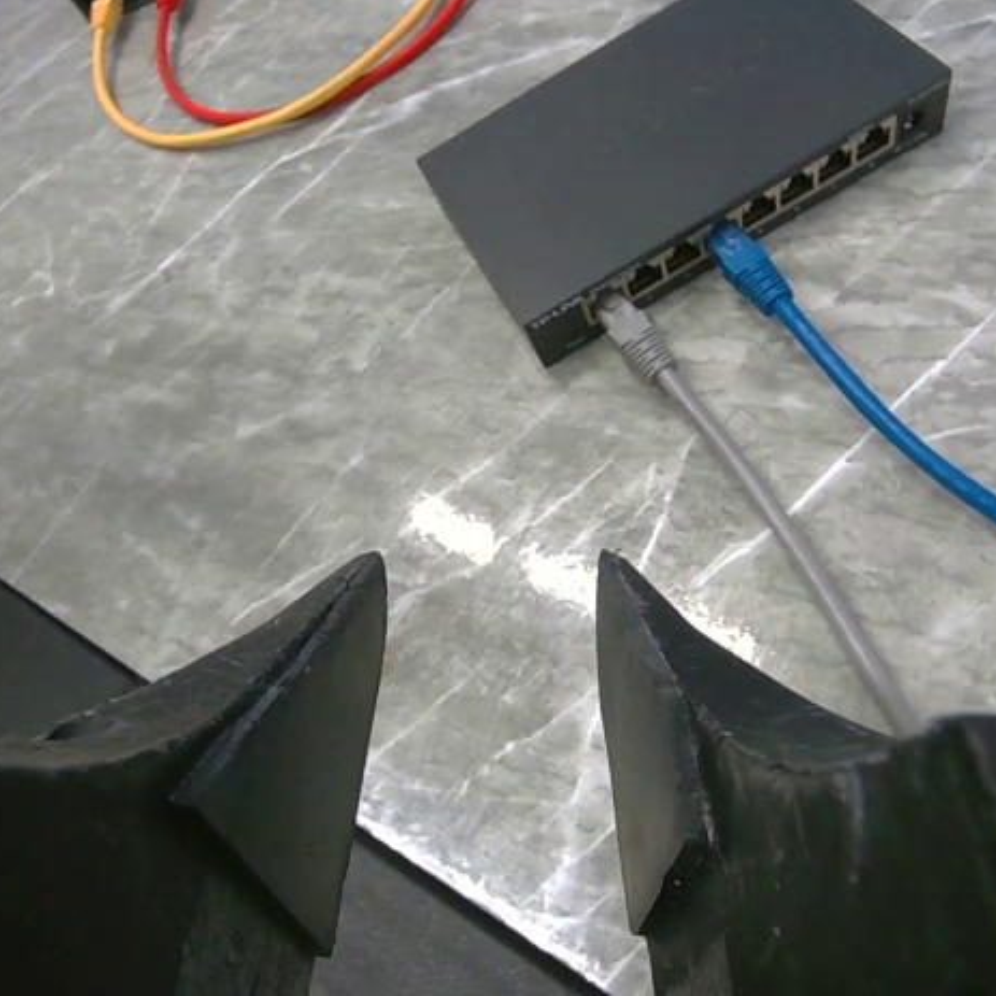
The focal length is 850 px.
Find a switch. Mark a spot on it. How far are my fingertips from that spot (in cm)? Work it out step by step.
Where the fingertips would meet: pixel (486, 580), depth ≈ 14.9 cm
Switch: pixel (676, 136), depth ≈ 28.8 cm
Forward = object depth − fingertip depth = 28.8 − 14.9 = 13.9 cm
Right of the fingertips ≈ 6.0 cm
Down from the fingertips ≈ -13.4 cm
Total distance = √(forward² + right² + down²) = √(13.9² + 6.0² + (-13.4)²) = 20.2 cm
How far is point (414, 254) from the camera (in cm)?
33.7
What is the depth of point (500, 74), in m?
0.371
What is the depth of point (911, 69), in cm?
27.0
